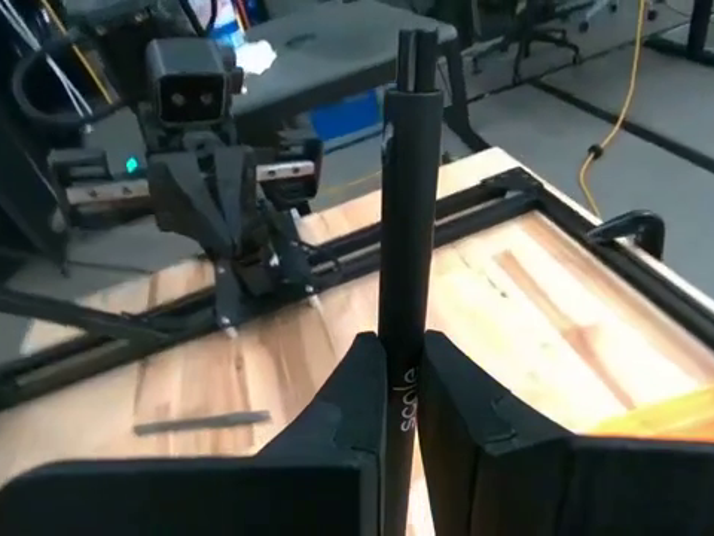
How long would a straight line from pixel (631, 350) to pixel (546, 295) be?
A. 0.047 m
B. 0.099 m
B
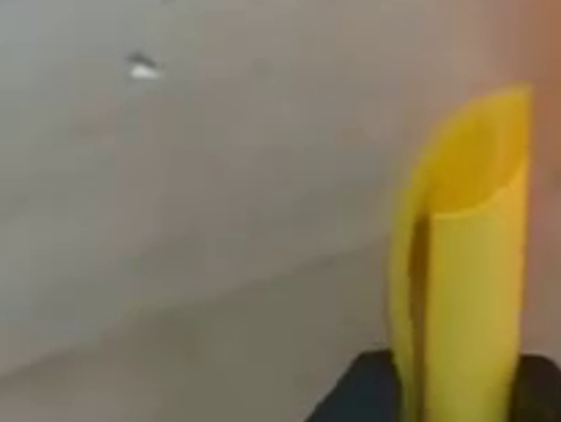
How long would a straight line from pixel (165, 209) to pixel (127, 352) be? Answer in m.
0.015 m.
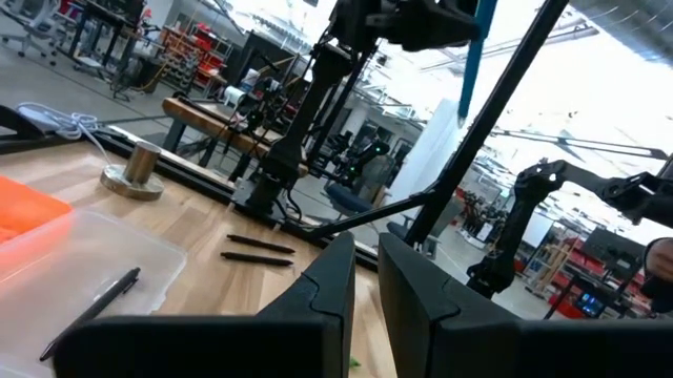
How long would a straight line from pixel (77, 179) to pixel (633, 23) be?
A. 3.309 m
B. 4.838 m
A
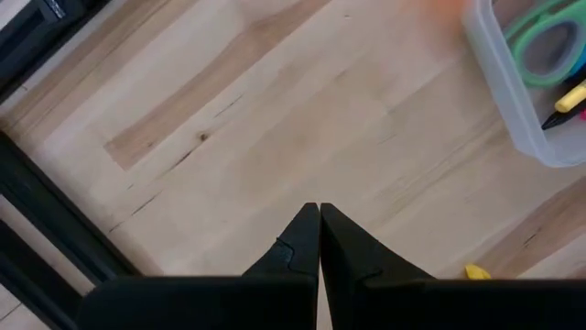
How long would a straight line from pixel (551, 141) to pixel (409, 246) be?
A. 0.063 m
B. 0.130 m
B
